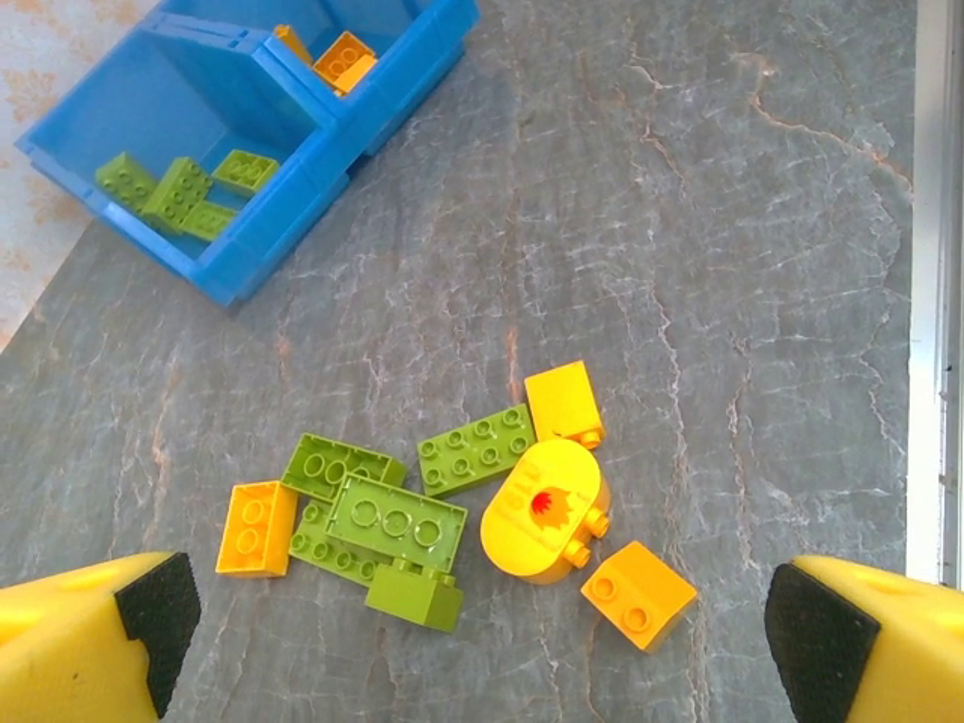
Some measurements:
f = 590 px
[request] Suppose the orange brick at (634,588) gets towed away from the long green brick at (470,455). Which side of the orange brick at (634,588) is at the front, left or right?
[reply] Right.
[request] Seen from the camera, does reaching the long green brick at (470,455) from its right put the hand between the orange brick at (634,588) and the long green brick at (470,455)?
[reply] Yes.
[request] If the items were listed from top to bottom as they appear in the image, would the long green brick at (470,455) come before the orange brick at (634,588)?
[reply] Yes.
[request] If the picture loses rows of pixels from its bottom, does the orange brick at (634,588) outlast the long green brick at (470,455)?
[reply] No.
